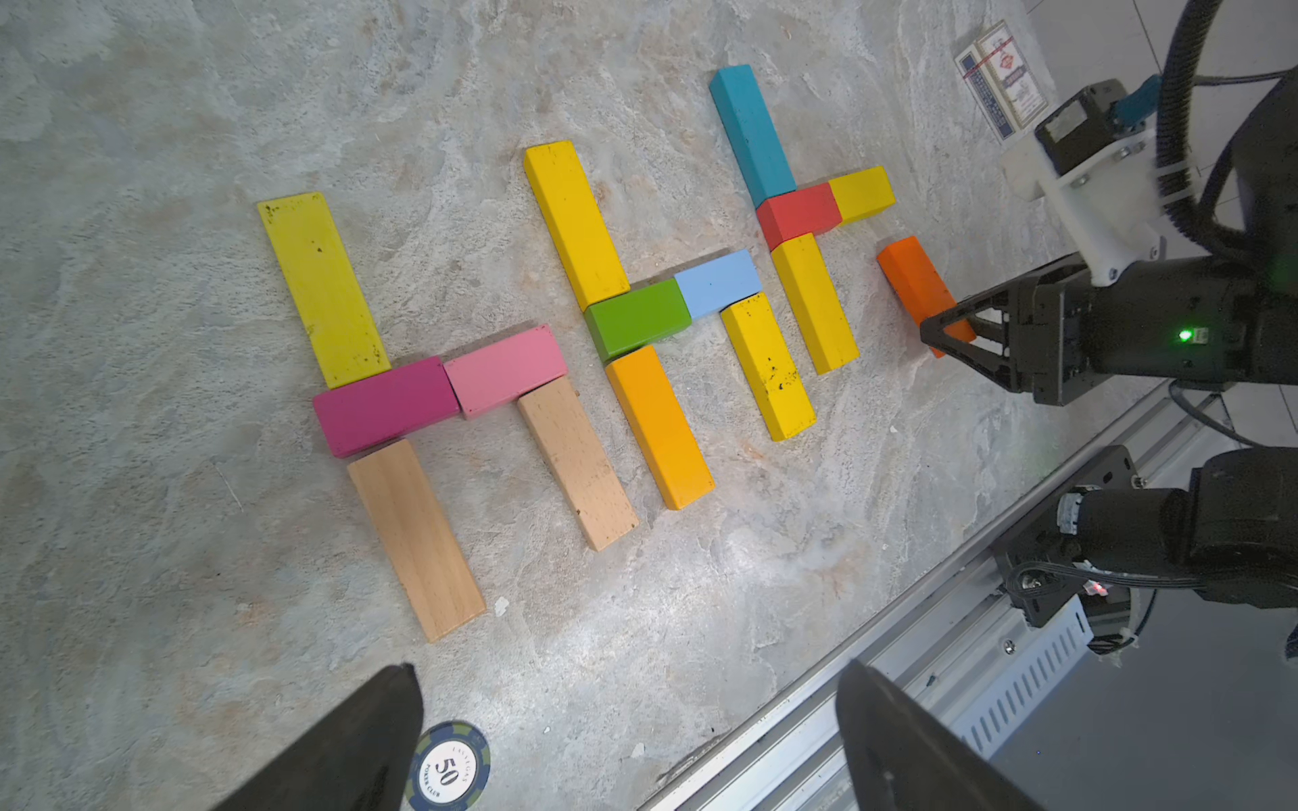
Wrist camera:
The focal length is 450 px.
How big is the pink bar @ (505, 368) along its longest side in inches?
2.4 inches

What's the straight distance from the magenta bar @ (385, 407) over to the green bar @ (636, 319) in inches?
5.7 inches

Which is nearer to the camera, would you say: the teal bar @ (751, 132) or the green bar @ (636, 319)?
the green bar

